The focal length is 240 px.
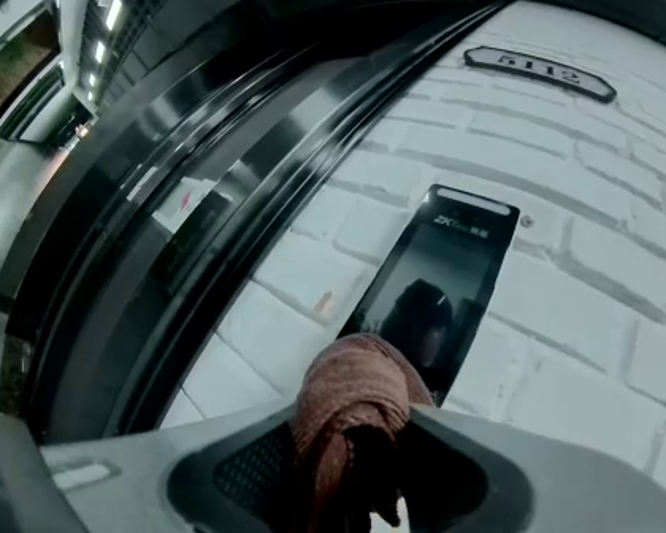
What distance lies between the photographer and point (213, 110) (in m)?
0.91

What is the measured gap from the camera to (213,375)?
0.19 m

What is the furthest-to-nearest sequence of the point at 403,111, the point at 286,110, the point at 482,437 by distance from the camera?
the point at 286,110 → the point at 403,111 → the point at 482,437

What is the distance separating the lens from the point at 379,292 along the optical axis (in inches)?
5.83

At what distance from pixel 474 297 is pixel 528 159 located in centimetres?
18.1

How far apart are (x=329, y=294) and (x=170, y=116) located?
6.881 ft

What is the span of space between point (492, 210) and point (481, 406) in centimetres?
13.4

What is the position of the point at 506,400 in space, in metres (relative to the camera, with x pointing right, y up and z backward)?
(0.106, -0.082, -0.112)

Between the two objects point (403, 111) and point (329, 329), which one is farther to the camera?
point (403, 111)

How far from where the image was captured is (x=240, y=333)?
0.656ft

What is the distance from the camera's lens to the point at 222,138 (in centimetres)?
90.4

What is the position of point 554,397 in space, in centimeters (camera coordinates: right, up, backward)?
(13.6, -8.0, -10.0)

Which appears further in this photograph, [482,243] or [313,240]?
[313,240]

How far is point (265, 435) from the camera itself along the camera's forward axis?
2.84 inches

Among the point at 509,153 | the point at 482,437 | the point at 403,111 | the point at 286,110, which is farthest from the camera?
the point at 286,110

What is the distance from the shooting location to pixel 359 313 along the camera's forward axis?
0.15 m

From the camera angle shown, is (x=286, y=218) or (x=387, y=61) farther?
(x=387, y=61)

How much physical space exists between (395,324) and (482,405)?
7.6 cm

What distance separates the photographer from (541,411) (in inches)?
3.94

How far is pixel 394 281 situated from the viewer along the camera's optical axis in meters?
0.15

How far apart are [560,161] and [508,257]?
145 mm

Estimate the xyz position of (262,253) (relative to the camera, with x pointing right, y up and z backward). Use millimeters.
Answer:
(-67, 13, -225)

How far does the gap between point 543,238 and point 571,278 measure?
0.127 ft
